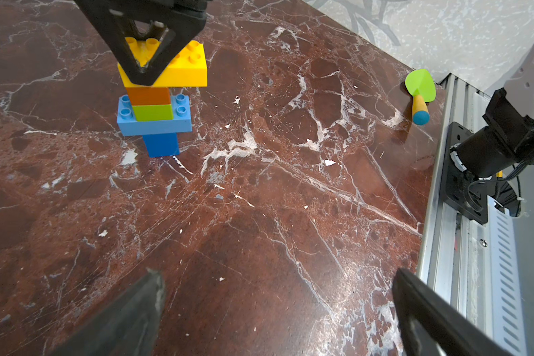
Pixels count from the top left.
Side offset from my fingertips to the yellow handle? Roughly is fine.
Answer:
Right 25 cm.
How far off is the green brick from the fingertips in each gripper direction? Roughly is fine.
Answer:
Left 12 cm; up 2 cm; forward 14 cm.
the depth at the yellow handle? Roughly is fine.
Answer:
Approximately 39 cm.
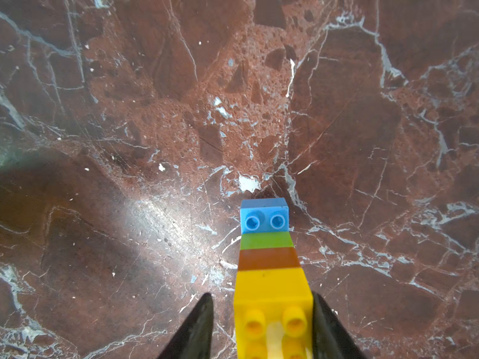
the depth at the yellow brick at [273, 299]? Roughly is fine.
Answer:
Approximately 8 cm.
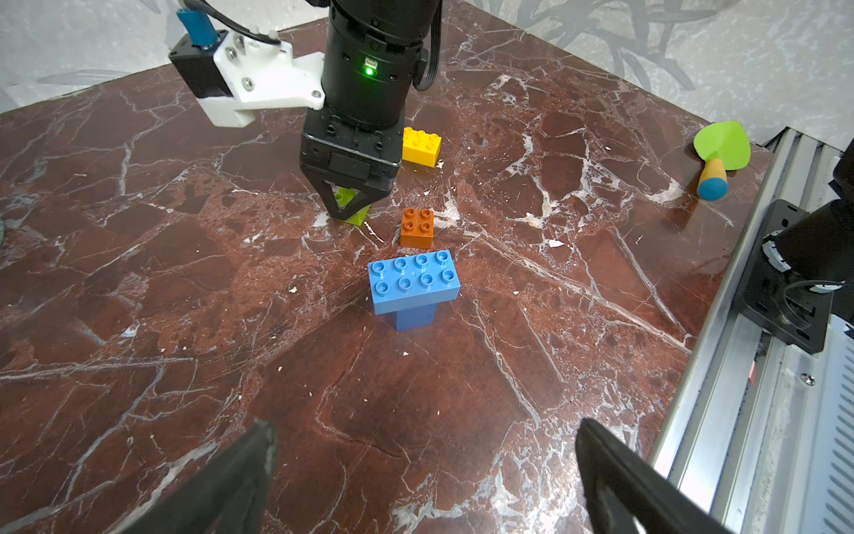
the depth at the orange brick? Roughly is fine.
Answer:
Approximately 29 cm.
